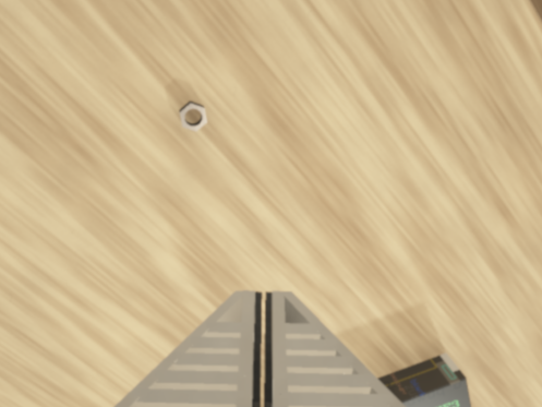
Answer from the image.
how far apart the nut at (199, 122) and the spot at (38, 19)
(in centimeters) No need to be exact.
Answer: about 9 centimetres
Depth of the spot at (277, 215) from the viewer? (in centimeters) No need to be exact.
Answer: about 31 centimetres
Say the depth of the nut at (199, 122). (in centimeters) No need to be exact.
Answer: about 28 centimetres
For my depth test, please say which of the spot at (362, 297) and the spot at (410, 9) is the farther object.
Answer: the spot at (362, 297)
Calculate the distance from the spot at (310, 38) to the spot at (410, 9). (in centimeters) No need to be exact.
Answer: about 5 centimetres
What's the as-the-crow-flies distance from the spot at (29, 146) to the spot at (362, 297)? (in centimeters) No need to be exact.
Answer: about 21 centimetres
